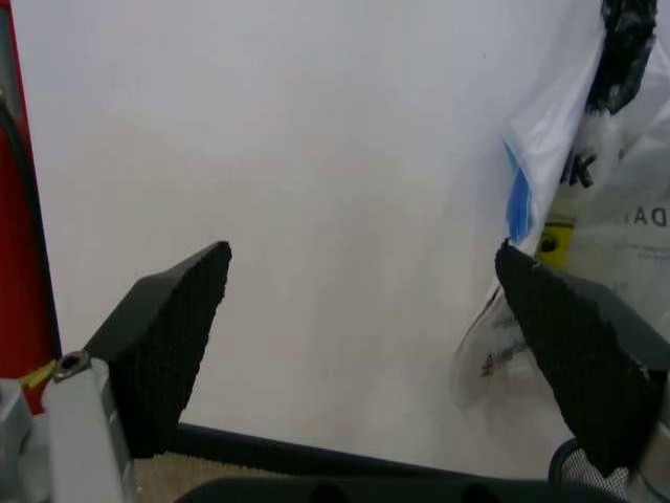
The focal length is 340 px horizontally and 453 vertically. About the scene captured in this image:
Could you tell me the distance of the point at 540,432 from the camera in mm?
554

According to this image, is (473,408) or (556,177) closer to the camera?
(556,177)

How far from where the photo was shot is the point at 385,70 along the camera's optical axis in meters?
0.454

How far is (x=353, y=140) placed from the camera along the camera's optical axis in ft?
1.568

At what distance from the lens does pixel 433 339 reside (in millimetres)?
535

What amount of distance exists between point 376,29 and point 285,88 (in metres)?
0.134

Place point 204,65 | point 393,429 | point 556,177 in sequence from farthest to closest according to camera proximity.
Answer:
point 393,429 → point 204,65 → point 556,177

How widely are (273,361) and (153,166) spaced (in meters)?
0.295

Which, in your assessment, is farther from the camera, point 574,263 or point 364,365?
point 364,365

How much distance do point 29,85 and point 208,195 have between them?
0.287 metres

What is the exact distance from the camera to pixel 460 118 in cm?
46.0

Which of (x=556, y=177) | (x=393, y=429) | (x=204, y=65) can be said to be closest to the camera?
(x=556, y=177)

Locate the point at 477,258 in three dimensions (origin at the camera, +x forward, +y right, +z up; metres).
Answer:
(0.500, 0.214, -0.004)

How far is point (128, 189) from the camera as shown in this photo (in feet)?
1.714

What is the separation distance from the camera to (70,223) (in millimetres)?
544

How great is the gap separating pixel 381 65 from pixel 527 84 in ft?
0.624

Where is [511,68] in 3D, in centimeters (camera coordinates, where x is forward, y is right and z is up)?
(44.0, 23.2, 18.1)

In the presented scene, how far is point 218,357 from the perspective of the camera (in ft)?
1.891

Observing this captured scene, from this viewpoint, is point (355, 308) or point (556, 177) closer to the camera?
point (556, 177)

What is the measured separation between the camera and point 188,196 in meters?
0.517

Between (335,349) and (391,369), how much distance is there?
0.093 meters

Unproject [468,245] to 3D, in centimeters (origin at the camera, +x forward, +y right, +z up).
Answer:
(49.8, 19.9, 1.0)

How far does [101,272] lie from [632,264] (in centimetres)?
77.3
